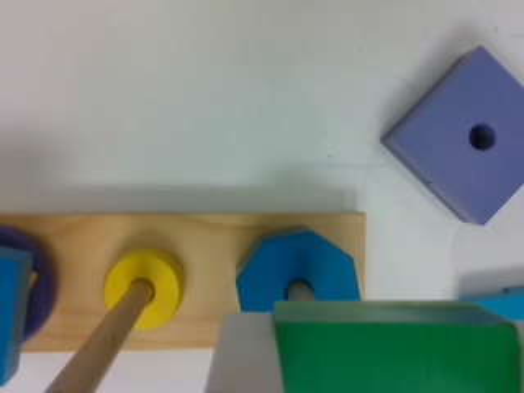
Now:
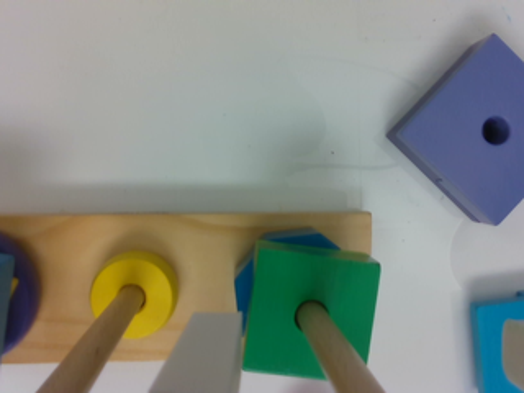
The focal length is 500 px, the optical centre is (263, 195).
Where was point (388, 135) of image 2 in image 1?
[382, 139]
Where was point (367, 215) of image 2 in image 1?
[361, 215]
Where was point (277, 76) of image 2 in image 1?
[278, 84]
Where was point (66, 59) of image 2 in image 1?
[80, 69]
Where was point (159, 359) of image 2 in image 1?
[167, 348]
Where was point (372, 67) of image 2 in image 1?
[367, 76]
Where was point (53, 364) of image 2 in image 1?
[69, 352]
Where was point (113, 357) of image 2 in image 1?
[125, 347]
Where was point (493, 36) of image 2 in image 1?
[480, 48]
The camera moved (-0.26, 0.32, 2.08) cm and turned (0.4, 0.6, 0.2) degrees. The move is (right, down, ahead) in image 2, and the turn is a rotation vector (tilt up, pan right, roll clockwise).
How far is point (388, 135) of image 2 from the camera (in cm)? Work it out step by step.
Match in image 1: (382, 139)
Lens distortion: small
With the camera's turn undone = (382, 139) rotated by (-0.4, -0.6, -0.2) degrees = (376, 142)
Disparity in x = 376 - 388 = -12 px
Pixels from centre = 376 - 263 = 113 px
Depth = (focal length * move right - pixels from centre * move ahead) / disparity = (500 * (-0.26) - 113 * 2.08) / (-12) = (-130 - 235.04) / (-12) = -365.04 / (-12) = 30.4 cm
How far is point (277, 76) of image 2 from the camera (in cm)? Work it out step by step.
Match in image 1: (278, 84)
Lens distortion: small
With the camera's turn undone = (278, 84) rotated by (-0.4, -0.6, -0.2) degrees = (272, 88)
Disparity in y = 88 - 76 = 12 px
Pixels from centre = 88 - 195 = -107 px
Depth = (focal length * move down - pixels from centre * move ahead) / disparity = (500 * 0.32 - (-107) * 2.08) / 12 = (160 - (-222.56)) / 12 = 382.56 / 12 = 31.9 cm
